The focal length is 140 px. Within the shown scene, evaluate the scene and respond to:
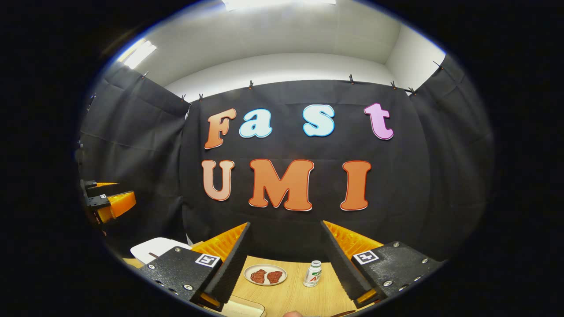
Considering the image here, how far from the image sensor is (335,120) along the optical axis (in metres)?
0.758

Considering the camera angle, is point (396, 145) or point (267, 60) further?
point (267, 60)

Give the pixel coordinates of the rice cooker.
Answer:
(154, 248)

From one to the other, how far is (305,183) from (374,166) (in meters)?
0.409

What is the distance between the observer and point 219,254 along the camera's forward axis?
0.255 ft

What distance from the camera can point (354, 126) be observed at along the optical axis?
2.379ft

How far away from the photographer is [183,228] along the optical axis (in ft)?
2.999

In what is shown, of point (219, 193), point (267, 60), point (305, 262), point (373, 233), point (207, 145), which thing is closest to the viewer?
point (373, 233)

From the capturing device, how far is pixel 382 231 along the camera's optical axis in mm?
571

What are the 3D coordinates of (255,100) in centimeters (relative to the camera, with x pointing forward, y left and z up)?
(92.9, 20.5, 50.2)

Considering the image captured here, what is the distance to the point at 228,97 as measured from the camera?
40.02 inches

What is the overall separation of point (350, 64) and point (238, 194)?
2.065 m

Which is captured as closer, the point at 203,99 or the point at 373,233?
the point at 373,233

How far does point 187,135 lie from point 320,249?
144.8 centimetres

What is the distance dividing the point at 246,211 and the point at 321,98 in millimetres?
942

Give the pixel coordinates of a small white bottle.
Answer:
(313, 273)

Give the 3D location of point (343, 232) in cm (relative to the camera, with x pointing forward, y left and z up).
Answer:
(11.0, -5.8, -7.8)

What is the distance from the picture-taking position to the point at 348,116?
74.4 cm

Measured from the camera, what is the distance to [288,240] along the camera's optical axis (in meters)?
0.705
